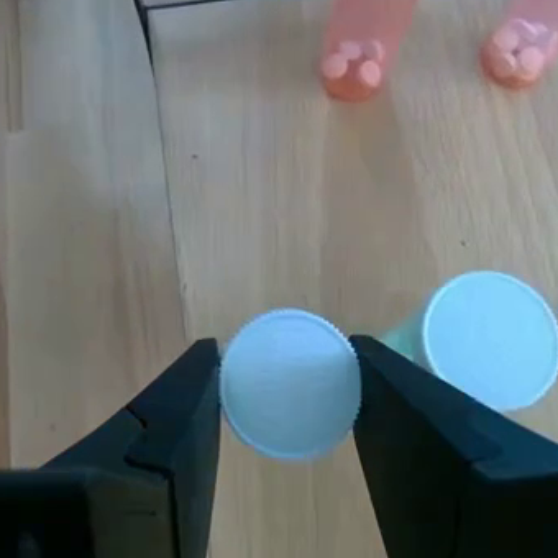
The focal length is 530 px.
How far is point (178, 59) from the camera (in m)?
0.188
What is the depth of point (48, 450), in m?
0.294
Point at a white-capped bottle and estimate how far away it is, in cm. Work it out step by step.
Location: (289, 381)
Endpoints: (290, 309), (290, 460)
Apparent span = 460 - 309 = 151 px
Physical span ≈ 2.7 cm
Depth = focal length × physical span / apparent span = 530 × 2.7 / 151 = 9.5 cm
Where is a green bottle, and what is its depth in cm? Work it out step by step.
Location: (494, 342)
Endpoints: (429, 299), (556, 374)
Apparent span = √((556 - 429)² + (374 - 299)²) = 147 px
Physical span ≈ 2.7 cm
Depth = focal length × physical span / apparent span = 530 × 2.7 / 147 = 9.7 cm
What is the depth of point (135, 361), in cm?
30.8
